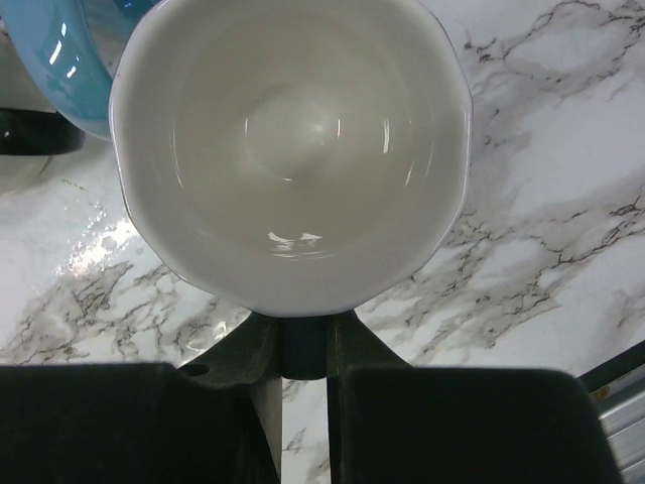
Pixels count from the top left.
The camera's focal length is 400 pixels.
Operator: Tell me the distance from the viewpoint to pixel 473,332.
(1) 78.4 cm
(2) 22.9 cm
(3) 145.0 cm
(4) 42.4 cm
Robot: (2) 22.9 cm
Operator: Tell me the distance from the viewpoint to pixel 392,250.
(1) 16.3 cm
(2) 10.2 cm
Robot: (2) 10.2 cm
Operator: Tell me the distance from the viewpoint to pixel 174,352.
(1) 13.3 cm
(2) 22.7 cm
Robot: (2) 22.7 cm
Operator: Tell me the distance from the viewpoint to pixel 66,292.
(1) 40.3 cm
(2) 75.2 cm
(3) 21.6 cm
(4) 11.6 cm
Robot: (3) 21.6 cm
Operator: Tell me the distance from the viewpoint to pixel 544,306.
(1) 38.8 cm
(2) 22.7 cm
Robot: (2) 22.7 cm
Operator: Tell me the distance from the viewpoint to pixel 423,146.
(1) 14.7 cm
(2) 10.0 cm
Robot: (2) 10.0 cm
